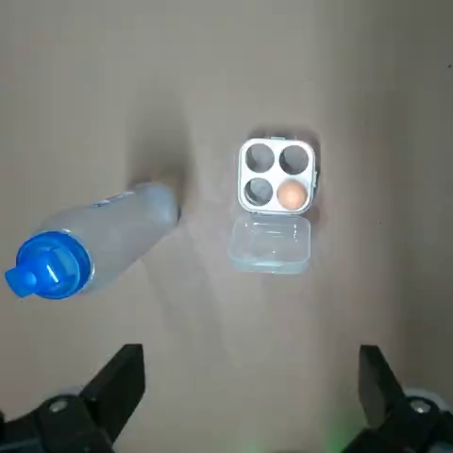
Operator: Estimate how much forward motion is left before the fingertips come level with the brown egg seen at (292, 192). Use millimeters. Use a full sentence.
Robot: Projected onto the approach axis, the distance from the fingertips to the brown egg seen at (292, 192) comes to 351 mm.
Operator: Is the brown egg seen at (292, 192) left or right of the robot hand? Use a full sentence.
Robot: Aligning the TCP with the brown egg seen at (292, 192) requires a shift to the right.
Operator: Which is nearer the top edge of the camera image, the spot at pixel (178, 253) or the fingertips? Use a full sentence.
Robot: The spot at pixel (178, 253) is closer to the top edge than the fingertips.
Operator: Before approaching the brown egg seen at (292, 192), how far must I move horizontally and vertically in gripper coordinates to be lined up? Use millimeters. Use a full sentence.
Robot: Aligning the claw with the brown egg seen at (292, 192) in the gripper frame takes 27 mm right and 59 mm up.
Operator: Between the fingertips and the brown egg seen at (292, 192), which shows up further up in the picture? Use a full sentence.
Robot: In the picture, the brown egg seen at (292, 192) appears further up.
